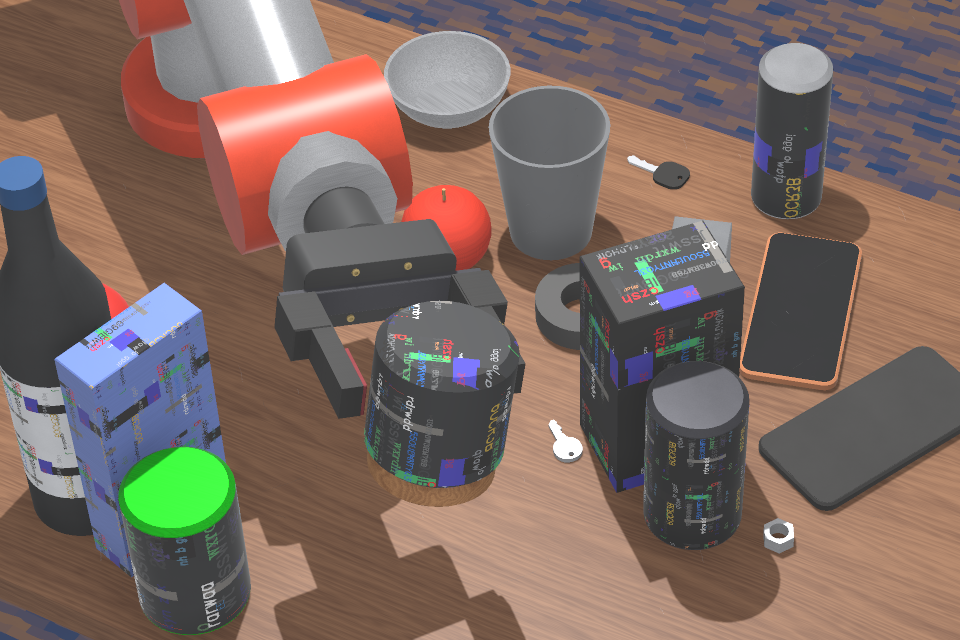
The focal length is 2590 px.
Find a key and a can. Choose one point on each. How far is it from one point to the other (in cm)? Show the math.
Key: at (664, 172), depth ≈ 197.2 cm
Can: at (185, 540), depth ≈ 161.5 cm
Gap in the image plane ≈ 40.9 cm
Depth gap = 197.2 - 161.5 = 35.7 cm
Distance = √(gap in the image plane² + depth gap²) = √(40.9² + 35.7²) = 54.3 cm
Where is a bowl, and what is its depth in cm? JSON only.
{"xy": [447, 78], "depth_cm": 205.0}
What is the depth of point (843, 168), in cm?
305.2
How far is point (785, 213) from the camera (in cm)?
192.8
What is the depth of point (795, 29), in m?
3.226
